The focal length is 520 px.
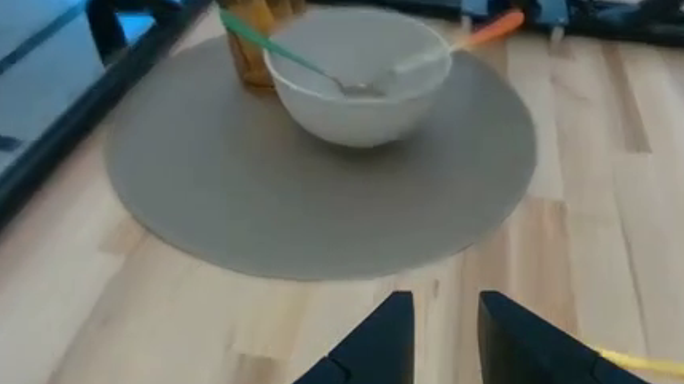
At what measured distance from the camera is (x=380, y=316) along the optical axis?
0.090m

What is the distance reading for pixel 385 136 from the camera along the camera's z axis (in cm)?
41.3

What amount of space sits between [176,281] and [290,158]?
0.140 m

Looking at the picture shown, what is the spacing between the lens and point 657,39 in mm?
582

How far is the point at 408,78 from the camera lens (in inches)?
18.54

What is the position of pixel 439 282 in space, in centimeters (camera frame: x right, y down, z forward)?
(6.7, 6.2, 34.5)

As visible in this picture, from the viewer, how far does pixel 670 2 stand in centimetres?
55.4

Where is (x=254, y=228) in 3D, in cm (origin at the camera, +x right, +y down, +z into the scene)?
(-6.2, 2.7, 38.3)

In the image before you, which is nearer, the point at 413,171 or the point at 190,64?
the point at 413,171

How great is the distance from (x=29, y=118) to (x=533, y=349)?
2217mm

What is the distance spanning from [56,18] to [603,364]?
290.1 cm

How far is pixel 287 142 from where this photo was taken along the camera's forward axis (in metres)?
0.456

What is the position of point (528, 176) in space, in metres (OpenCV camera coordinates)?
(0.157, -0.014, 0.422)

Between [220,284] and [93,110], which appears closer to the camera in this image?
[220,284]

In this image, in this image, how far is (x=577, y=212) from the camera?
39.0 cm

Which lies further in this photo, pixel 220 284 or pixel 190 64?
pixel 190 64

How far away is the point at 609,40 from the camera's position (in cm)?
59.4

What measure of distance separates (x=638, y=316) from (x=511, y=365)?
30.1cm

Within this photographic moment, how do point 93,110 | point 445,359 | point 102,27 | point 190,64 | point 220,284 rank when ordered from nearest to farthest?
point 445,359 < point 220,284 < point 93,110 < point 190,64 < point 102,27

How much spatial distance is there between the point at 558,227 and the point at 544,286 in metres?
0.061

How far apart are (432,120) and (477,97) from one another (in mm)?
62

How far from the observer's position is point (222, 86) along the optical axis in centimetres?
51.8

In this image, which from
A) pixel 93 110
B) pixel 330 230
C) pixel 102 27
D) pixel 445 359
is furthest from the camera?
pixel 102 27
